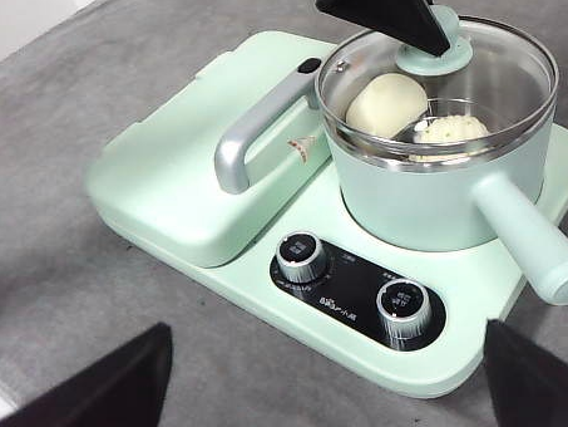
At what distance from the camera does the spot at pixel (35, 407) appear? Tell me briefly.
Close to 3.5 in.
how far away is the spot at pixel (126, 166) from the camera in this shot
Answer in a sentence.
It's about 19.2 in away.
depth check: the spot at pixel (226, 103) vs the spot at pixel (413, 19), which is farther
Answer in a sentence.
The spot at pixel (226, 103) lies farther out.
depth from camera for the spot at pixel (484, 157)
Tell me briefly.
Estimated at 12.9 in.
From the camera's point of view, is the spot at pixel (137, 171) or the spot at pixel (360, 333) farther away? Answer in a sentence.
The spot at pixel (137, 171), it's more distant.
